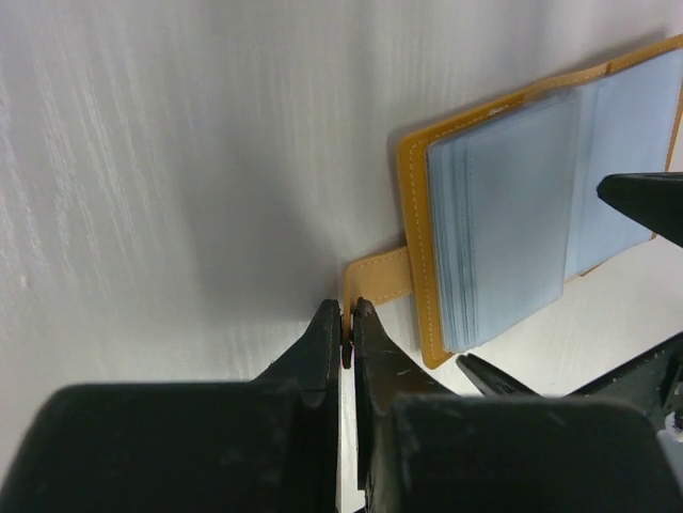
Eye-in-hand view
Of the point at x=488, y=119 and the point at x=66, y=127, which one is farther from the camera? the point at x=488, y=119
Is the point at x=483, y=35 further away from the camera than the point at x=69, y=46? yes
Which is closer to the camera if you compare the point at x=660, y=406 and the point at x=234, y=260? the point at x=234, y=260
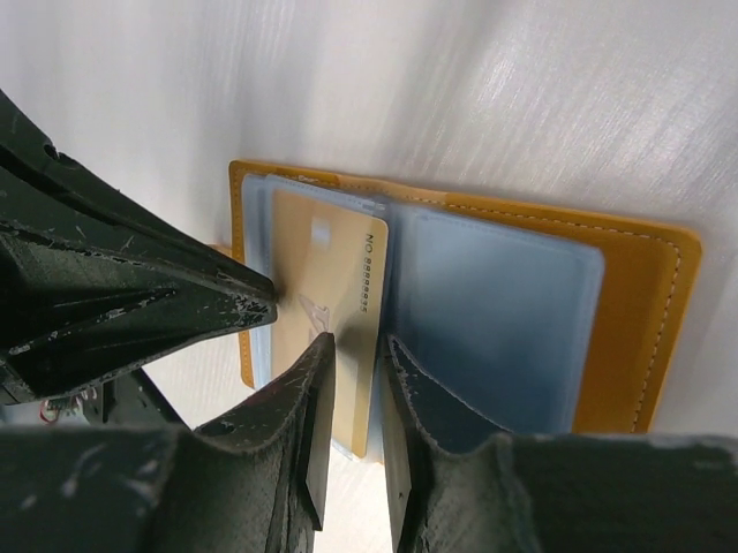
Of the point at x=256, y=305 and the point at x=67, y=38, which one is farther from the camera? the point at x=67, y=38
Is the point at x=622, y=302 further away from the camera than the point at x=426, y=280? no
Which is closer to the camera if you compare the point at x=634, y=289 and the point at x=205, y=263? the point at x=634, y=289
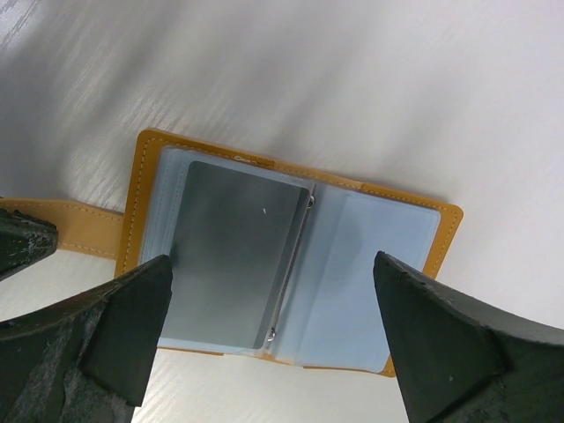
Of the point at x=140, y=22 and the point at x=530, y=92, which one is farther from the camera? the point at x=530, y=92
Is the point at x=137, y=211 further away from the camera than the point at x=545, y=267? no
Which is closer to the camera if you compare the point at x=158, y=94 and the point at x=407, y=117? the point at x=158, y=94
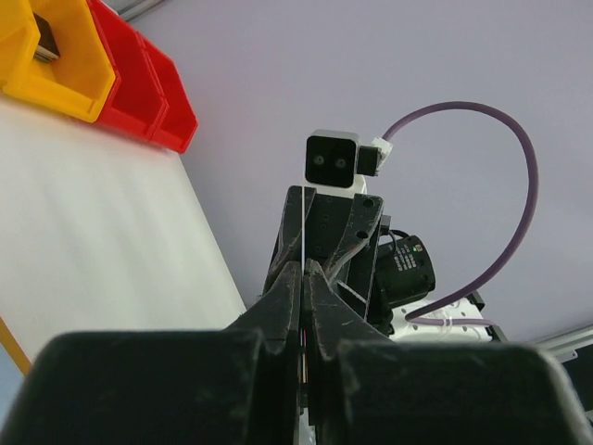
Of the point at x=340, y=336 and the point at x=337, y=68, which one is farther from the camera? the point at x=337, y=68
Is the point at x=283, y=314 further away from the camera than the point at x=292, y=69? no
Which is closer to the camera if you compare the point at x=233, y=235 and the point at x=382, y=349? the point at x=382, y=349
